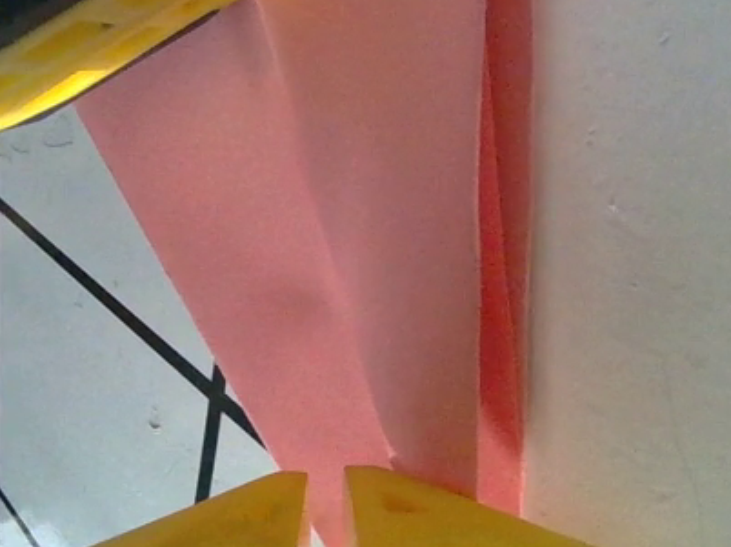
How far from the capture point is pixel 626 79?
72 millimetres

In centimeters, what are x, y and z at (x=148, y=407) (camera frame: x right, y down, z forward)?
(-4.6, 2.8, 14.9)

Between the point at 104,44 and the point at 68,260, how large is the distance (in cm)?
9.8

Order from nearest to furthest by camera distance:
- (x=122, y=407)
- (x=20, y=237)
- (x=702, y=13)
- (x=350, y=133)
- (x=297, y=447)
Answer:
(x=702, y=13) → (x=350, y=133) → (x=297, y=447) → (x=122, y=407) → (x=20, y=237)

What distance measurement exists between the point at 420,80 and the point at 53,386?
0.140 metres

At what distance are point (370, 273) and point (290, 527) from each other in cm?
3.5

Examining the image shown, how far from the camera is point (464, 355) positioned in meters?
0.089

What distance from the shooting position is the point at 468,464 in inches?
3.62

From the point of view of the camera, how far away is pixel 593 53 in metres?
0.074

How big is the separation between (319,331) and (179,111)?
0.148ft

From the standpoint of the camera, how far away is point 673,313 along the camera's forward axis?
0.074 meters

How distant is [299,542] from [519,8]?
0.060 metres

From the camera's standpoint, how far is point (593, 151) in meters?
0.076

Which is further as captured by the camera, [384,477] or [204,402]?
[204,402]

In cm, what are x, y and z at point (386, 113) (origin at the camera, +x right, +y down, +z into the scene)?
(0.2, -2.0, 8.8)

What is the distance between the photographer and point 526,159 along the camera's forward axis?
81mm

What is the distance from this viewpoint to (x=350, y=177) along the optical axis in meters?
0.095

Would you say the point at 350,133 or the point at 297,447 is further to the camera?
the point at 297,447

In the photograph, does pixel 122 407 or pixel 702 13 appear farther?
pixel 122 407

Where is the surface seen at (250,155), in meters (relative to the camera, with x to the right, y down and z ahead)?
(-0.018, -0.018, 0.109)

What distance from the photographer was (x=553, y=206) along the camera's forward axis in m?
0.080

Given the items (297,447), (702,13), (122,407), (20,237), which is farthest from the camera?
(20,237)

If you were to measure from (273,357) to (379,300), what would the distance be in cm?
2.8
